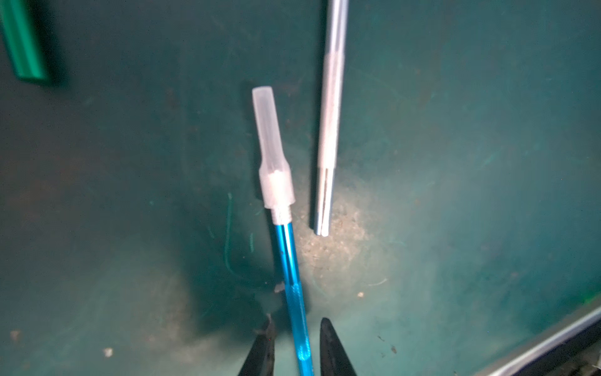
<question>In this image, which is closer: the surface at (467, 155) or the surface at (263, 175)? Return JSON.</question>
<answer>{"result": "surface at (263, 175)"}</answer>
<question>Less than 74 mm between the lens and the surface at (452, 257)? Return JSON.</question>
<answer>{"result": false}</answer>
<question>Would the blue carving knife located at (289, 257) be more than 50 mm from the camera in this shot? Return JSON.</question>
<answer>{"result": true}</answer>
<question>What's the z-distance of the surface at (305, 115) from the camera, in millimeters? Return JSON.</question>
<answer>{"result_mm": 88}</answer>
<question>what's the real distance the blue carving knife located at (289, 257) to the surface at (127, 142)
Give it in millimeters. Return JSON.</question>
<answer>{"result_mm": 74}</answer>
<question>is the camera less than 160 mm away from the surface at (127, 142)
Return JSON.</question>
<answer>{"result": true}</answer>
